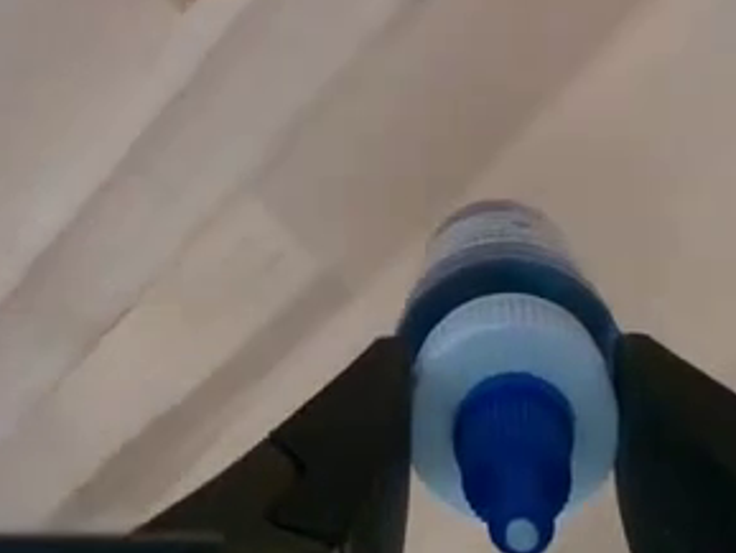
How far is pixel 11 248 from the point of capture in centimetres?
24.3

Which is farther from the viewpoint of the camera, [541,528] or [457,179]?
[457,179]

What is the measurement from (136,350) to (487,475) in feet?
0.582

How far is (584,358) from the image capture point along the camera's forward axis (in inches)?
3.77

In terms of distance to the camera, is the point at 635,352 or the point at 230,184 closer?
the point at 635,352

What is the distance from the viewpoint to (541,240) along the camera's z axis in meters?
0.123

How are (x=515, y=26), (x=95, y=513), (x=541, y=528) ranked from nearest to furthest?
(x=541, y=528), (x=515, y=26), (x=95, y=513)

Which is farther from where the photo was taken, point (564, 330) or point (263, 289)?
point (263, 289)

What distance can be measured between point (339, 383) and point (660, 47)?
17.0cm

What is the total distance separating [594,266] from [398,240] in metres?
0.056

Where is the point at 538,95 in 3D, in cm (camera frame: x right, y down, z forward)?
(4.7, -5.0, 22.3)

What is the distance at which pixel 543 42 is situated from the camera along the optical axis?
0.220 m

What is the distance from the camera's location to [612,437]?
0.315 ft

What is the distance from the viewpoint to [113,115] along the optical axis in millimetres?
233

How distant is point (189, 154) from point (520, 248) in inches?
5.60

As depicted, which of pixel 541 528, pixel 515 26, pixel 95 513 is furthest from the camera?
pixel 95 513

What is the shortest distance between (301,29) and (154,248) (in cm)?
7.5

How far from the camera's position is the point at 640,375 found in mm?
90

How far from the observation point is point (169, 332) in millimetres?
244

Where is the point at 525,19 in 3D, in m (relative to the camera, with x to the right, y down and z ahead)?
(0.043, -0.070, 0.219)

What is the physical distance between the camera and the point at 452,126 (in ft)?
0.742

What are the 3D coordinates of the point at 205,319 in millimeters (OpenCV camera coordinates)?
(-46, 12, 242)

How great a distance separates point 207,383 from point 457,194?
9.1 centimetres
